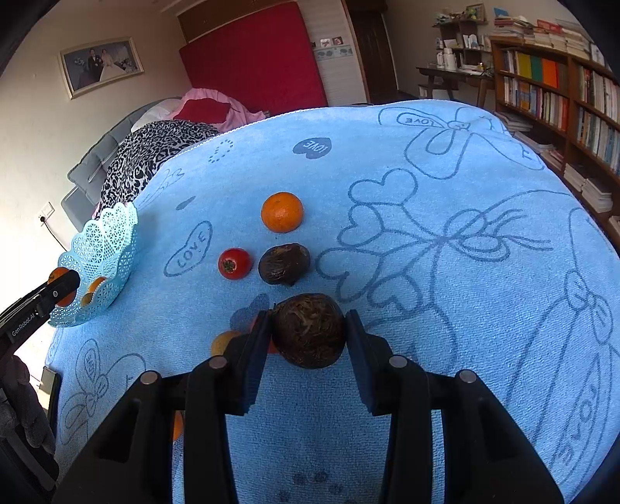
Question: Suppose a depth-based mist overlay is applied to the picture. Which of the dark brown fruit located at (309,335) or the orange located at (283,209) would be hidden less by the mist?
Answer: the dark brown fruit

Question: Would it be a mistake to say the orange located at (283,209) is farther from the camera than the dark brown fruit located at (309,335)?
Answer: no

